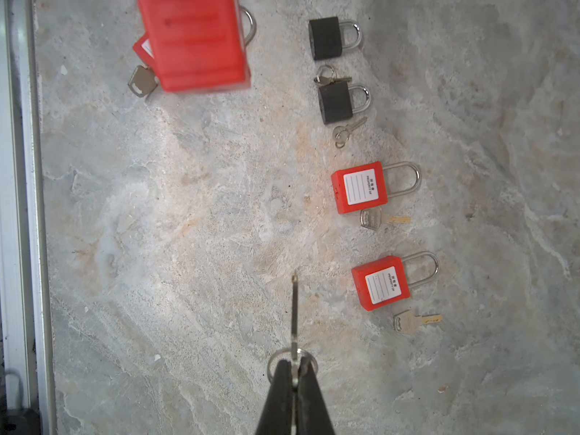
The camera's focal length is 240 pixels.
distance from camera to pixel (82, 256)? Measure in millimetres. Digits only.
240

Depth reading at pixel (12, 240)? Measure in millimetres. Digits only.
234

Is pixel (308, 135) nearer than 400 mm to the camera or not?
yes

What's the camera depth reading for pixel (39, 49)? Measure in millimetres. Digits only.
242

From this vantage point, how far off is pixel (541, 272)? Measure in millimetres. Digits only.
267

